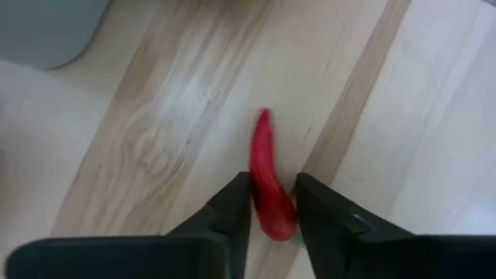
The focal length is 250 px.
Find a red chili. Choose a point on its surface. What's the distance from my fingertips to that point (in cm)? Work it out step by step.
Where the fingertips would meet: at (273, 186), depth ≈ 11.0 cm
Red chili: at (276, 211), depth ≈ 10.0 cm
Forward = object depth − fingertip depth = 10.0 − 11.0 = -1.0 cm
Right of the fingertips ≈ 0.0 cm
Down from the fingertips ≈ 0.9 cm
Total distance = √(forward² + right² + down²) = √((-1.0)² + 0.0² + 0.9²) = 1.3 cm
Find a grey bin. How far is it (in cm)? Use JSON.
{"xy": [47, 26], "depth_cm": 9.1}
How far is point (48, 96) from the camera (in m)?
0.11
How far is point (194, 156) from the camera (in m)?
0.11
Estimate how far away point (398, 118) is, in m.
0.11
